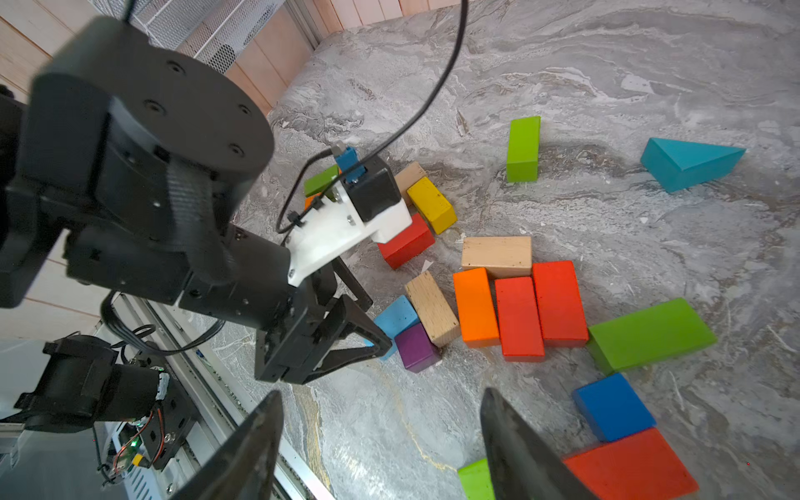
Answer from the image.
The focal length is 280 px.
To face the small green block head-on, the arm should shift in its camera frame down.
With respect to the fingers, the orange brick seen at (474, 307) is located on the right.
With the gripper as reference, the green brick seen at (522, 148) sits to the right.
The building blocks is positioned to the gripper's right.
The distance separating the pale tan brick seen at (496, 256) from the fingertips is 19.6 centimeters.
Centering the tool tip on the teal wedge calls for a sideways translation of 24.3 centimeters to the right.
